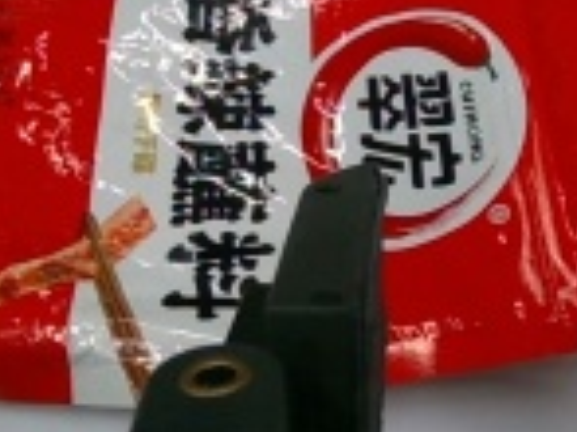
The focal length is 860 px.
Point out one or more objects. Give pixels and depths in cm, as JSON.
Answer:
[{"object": "red packet", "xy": [237, 155], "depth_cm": 23.8}]

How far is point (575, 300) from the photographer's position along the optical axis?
0.18m

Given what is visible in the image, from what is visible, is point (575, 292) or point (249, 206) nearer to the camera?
point (575, 292)

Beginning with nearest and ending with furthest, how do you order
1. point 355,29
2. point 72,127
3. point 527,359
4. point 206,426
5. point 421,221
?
point 206,426 → point 527,359 → point 421,221 → point 72,127 → point 355,29

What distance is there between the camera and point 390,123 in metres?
0.24

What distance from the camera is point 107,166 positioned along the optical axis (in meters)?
0.24

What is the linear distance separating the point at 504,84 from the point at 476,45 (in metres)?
0.02

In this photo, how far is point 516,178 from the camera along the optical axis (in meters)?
0.21

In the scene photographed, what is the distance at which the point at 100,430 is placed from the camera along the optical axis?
8.30 inches

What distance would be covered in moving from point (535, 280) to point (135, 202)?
0.347 ft

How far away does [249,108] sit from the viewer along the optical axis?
0.25m

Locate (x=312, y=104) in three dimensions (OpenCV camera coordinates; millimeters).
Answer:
(8, -32, 247)

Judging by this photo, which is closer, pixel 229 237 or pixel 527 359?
pixel 527 359

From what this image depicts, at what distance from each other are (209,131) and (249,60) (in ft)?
0.09

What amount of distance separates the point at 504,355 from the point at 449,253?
1.16 inches

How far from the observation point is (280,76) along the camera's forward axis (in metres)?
0.25

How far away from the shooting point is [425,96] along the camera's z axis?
0.24 m

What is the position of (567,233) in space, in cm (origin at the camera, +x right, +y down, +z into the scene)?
(6.6, 0.4, 19.4)
